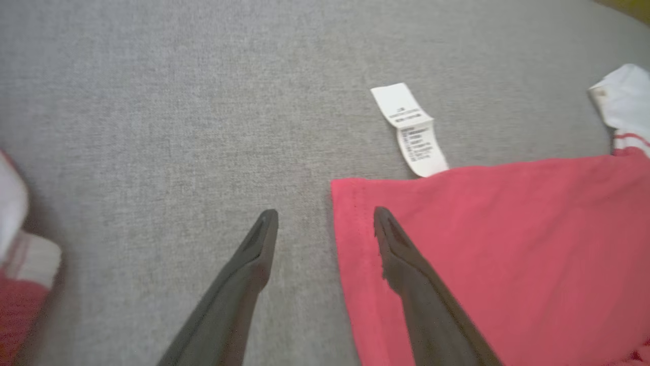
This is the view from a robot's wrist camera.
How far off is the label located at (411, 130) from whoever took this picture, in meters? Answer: Its depth is about 0.153 meters.
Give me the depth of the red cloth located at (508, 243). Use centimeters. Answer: It's roughly 14.6 centimeters from the lens.
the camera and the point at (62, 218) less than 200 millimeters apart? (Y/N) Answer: Y
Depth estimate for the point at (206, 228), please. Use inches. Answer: Its depth is about 4.5 inches.
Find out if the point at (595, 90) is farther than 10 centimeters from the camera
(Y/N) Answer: Y
